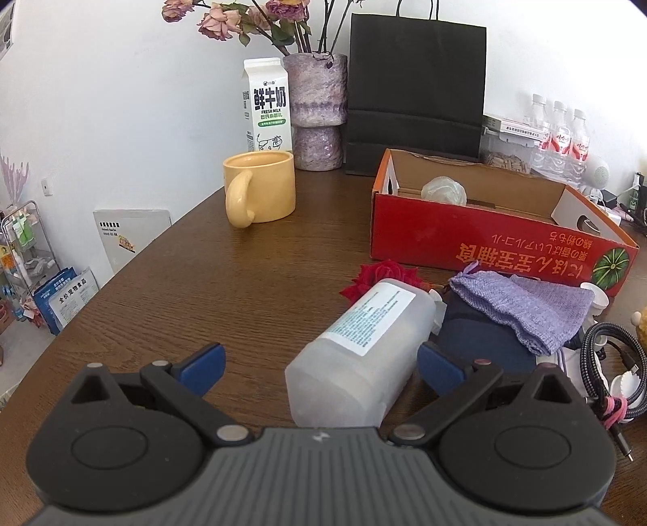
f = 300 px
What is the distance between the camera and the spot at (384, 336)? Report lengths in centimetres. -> 12.9 centimetres
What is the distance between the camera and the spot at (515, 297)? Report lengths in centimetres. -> 18.2 centimetres
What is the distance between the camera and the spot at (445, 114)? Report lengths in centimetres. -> 46.8 centimetres
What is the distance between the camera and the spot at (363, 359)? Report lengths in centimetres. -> 11.8 centimetres
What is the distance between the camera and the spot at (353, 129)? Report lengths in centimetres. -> 52.4 centimetres
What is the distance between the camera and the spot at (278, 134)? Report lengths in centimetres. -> 51.0 centimetres
